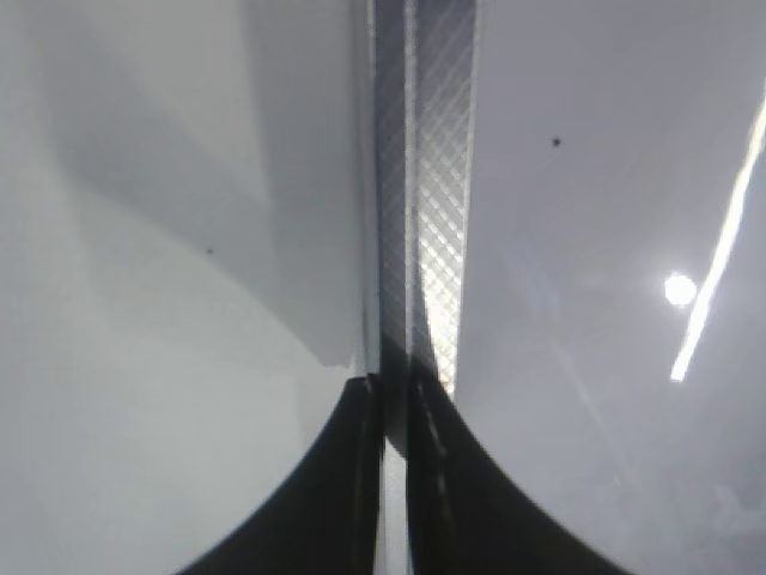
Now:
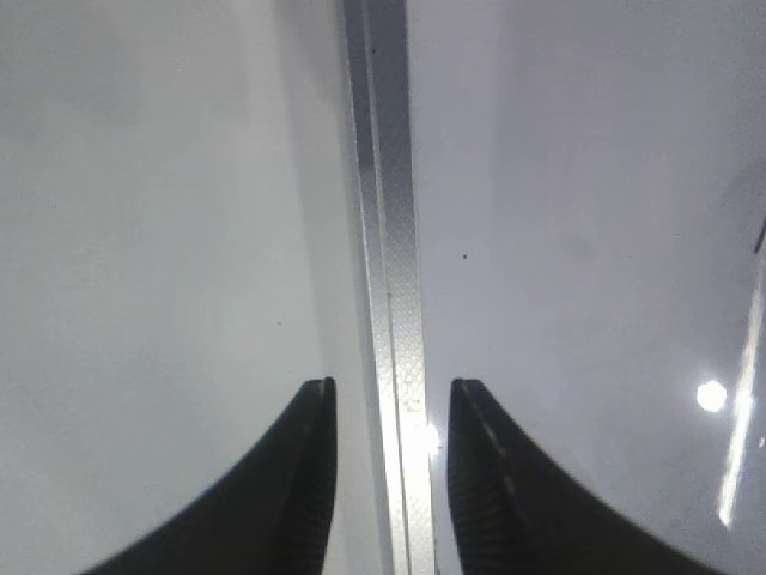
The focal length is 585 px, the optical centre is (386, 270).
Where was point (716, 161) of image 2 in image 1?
out of view
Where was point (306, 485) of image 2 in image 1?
on the gripper
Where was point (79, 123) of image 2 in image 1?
out of view
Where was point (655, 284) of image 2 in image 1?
out of view
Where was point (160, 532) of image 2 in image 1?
on the gripper
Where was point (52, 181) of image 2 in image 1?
out of view
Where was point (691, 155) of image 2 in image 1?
out of view
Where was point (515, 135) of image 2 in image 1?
out of view
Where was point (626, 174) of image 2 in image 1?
out of view
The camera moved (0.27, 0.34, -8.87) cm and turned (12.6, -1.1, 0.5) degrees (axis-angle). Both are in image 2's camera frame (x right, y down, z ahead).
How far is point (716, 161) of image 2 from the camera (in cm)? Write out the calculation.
Match in image 1: out of view, so can't triangulate
Estimated depth: about 18.1 cm
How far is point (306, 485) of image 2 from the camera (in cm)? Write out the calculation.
Match in image 1: it moves with the camera, so can't triangulate
Estimated depth: about 8.1 cm
